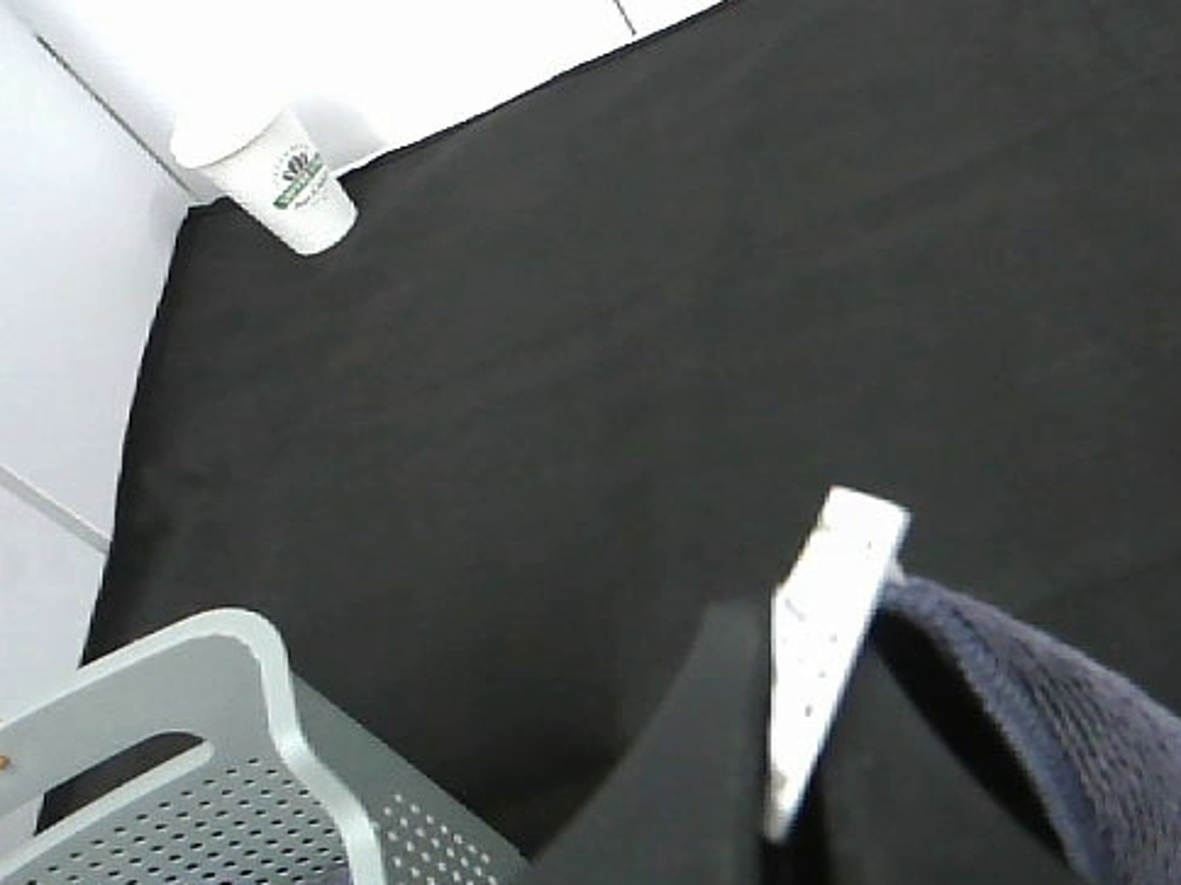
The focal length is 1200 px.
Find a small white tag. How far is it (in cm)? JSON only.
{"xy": [823, 605], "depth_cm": 10.3}
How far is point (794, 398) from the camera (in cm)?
64.9
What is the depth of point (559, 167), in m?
0.886
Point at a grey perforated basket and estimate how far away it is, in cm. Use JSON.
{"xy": [281, 796], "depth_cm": 49.5}
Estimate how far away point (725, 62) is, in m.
0.893
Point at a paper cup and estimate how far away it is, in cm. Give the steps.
Location: (254, 154)
Opposite edges: (242, 204), (301, 126)
Apparent size = √((301 − 242)² + (204 − 126)²) = 98 px
Real size ≈ 7.1 cm
Depth = focal length × real size / apparent size = 1200 × 7.1 / 98 = 86.9 cm
